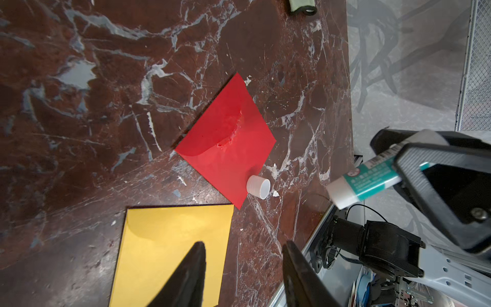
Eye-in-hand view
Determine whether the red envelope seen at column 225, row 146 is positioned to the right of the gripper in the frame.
No

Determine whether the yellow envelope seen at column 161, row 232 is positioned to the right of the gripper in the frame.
No

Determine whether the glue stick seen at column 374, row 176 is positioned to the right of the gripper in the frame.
Yes

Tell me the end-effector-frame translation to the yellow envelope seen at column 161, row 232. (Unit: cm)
Left: 7.4 cm, down: 4.0 cm and forward: 4.4 cm

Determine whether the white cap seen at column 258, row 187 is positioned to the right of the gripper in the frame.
Yes

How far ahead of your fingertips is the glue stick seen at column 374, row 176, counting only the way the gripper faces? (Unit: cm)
4.6 cm

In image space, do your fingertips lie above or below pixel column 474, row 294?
Above

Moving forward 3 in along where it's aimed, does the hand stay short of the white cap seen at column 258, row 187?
Yes

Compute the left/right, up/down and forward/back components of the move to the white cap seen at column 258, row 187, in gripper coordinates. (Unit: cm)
Right: 1.7 cm, down: 4.4 cm and forward: 11.0 cm

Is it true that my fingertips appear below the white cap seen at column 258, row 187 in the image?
Yes

